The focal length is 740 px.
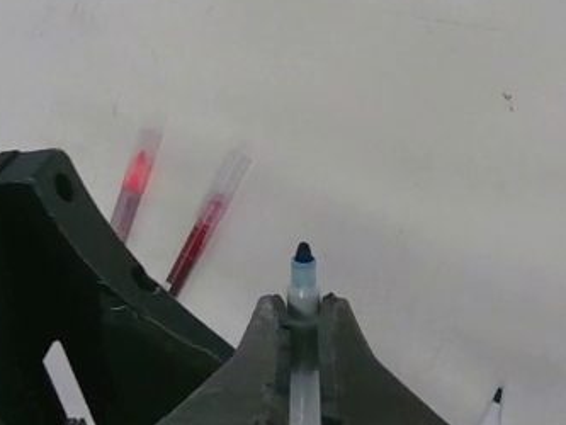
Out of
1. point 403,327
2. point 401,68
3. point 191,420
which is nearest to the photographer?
point 191,420

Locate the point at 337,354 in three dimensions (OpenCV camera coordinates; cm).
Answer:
(0.8, 2.1, 10.9)

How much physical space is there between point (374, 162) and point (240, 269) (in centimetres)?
9.3

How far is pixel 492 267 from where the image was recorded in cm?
34.2

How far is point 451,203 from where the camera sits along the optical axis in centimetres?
36.0

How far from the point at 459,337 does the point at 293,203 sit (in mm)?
117

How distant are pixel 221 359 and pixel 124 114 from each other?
31.0cm

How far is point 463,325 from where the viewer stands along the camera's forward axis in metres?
0.34

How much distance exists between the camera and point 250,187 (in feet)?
1.36

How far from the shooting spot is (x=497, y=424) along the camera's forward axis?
319mm

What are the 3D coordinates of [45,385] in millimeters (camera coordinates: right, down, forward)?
(-61, 45, 191)

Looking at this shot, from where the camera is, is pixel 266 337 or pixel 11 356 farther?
pixel 11 356

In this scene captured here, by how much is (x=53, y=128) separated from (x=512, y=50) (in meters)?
0.30

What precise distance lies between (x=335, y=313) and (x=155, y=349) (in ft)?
0.24

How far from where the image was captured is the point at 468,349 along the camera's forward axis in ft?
1.10

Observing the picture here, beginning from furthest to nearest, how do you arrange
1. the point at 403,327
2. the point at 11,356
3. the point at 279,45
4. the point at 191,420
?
the point at 279,45 > the point at 403,327 > the point at 11,356 > the point at 191,420

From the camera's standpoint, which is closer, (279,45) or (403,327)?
(403,327)

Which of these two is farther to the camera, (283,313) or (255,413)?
(283,313)

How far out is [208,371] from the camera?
0.19 metres

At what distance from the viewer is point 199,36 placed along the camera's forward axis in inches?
18.28

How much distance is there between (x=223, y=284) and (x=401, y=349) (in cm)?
10.8

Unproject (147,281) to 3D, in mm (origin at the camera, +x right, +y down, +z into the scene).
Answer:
(-36, 18, 197)

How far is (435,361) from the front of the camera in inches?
13.39
